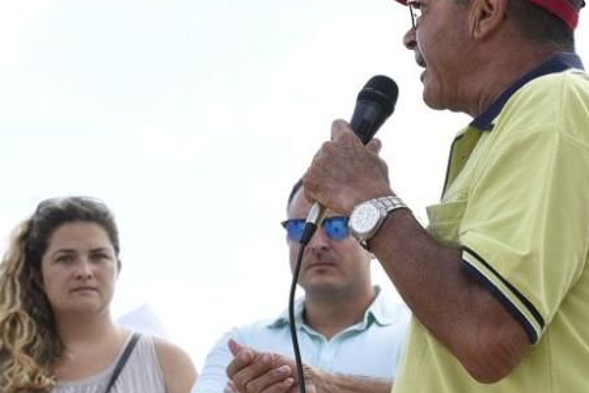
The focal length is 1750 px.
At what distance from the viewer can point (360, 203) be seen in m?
3.00

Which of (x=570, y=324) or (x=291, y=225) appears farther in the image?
(x=291, y=225)

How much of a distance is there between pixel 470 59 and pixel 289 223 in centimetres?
210

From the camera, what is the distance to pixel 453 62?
10.5ft

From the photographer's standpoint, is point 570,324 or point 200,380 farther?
point 200,380

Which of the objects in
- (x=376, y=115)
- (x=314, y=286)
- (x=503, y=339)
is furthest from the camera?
(x=314, y=286)

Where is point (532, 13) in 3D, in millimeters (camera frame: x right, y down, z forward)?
(439, -338, 3209)

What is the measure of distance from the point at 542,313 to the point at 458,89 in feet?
1.92

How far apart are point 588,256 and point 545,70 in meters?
0.38

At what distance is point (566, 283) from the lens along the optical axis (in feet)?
9.27

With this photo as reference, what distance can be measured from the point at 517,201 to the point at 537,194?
4 centimetres

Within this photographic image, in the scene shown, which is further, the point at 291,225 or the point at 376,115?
the point at 291,225

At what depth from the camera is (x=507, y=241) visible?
282cm

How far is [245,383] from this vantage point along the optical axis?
3.46 meters

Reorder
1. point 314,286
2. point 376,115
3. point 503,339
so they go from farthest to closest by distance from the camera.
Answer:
point 314,286 > point 376,115 > point 503,339

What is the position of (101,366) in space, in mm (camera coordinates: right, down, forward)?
(-622, 547, 5728)

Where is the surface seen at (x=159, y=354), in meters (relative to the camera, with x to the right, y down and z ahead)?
(-0.44, 0.52, 5.80)

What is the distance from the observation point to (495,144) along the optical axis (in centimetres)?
296

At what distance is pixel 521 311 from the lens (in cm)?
277

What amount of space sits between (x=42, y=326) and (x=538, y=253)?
10.9ft

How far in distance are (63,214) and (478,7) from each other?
2.98 meters

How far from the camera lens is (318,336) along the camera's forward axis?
205 inches

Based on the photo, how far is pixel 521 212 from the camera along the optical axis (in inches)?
112
